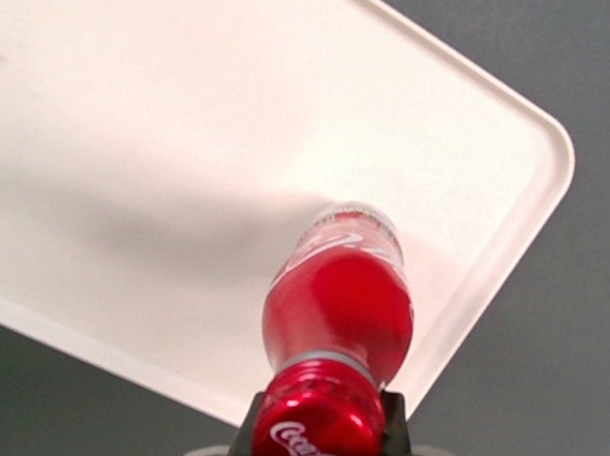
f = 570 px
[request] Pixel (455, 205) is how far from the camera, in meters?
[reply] 0.311
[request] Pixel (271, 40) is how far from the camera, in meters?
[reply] 0.285
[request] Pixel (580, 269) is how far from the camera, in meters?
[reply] 0.325
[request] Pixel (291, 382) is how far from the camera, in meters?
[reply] 0.119
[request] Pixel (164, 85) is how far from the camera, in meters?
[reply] 0.290
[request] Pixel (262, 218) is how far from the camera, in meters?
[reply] 0.311
